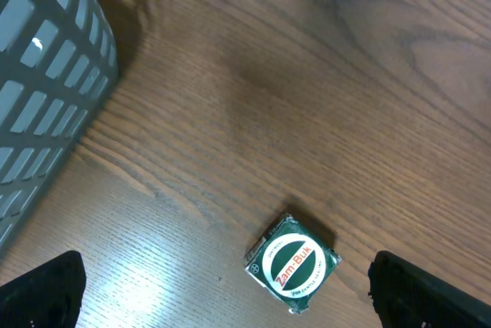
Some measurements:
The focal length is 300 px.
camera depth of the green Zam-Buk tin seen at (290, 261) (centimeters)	26
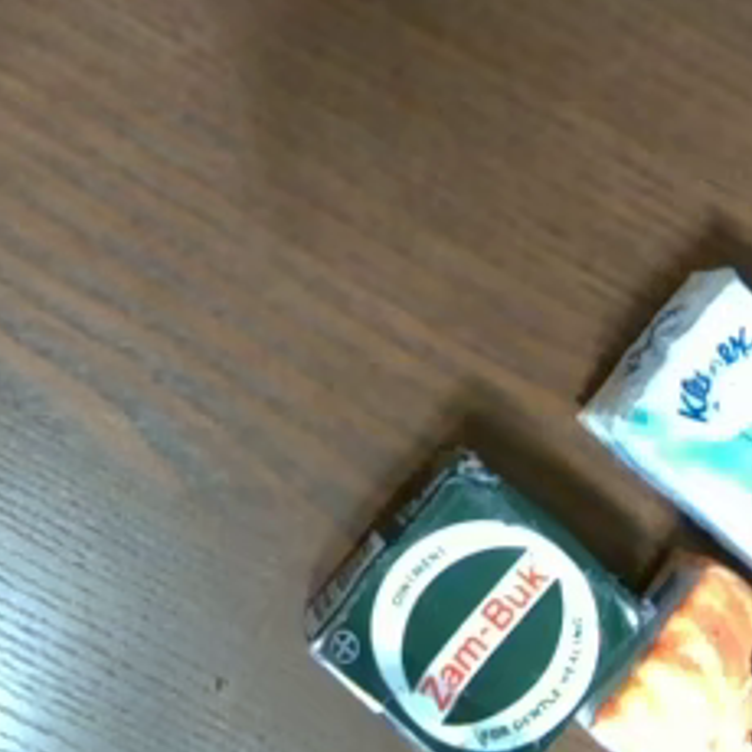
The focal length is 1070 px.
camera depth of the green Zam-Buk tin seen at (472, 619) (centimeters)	26
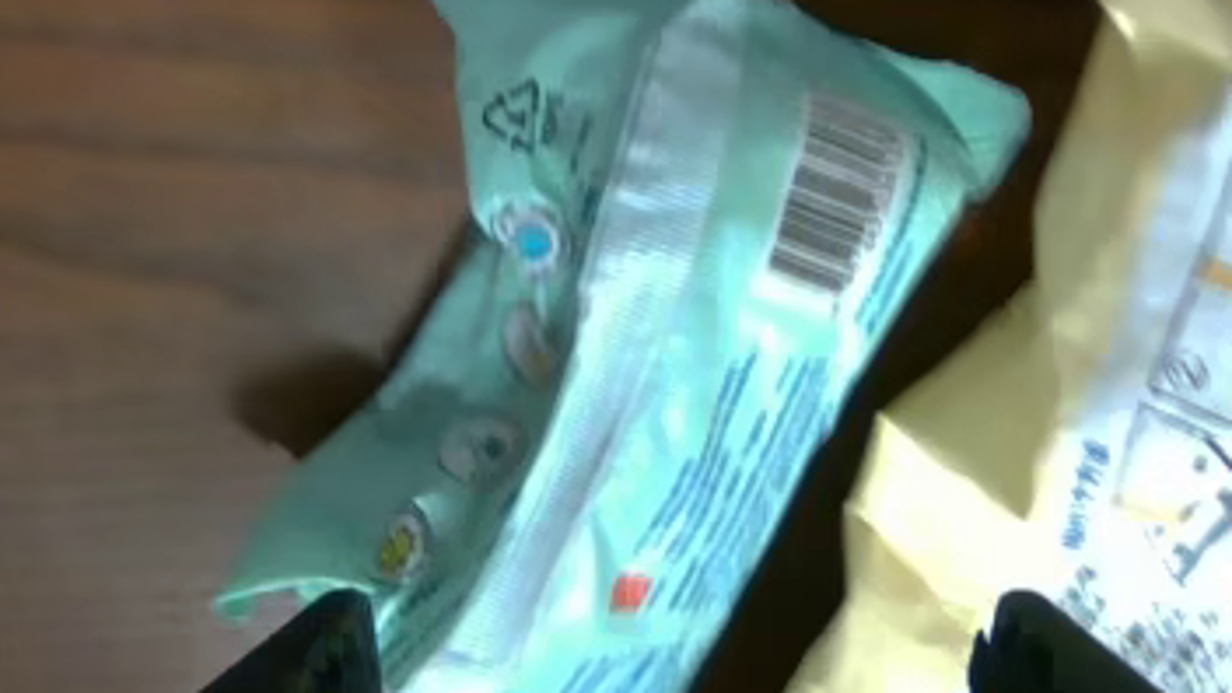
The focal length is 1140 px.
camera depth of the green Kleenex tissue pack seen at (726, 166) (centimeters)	14
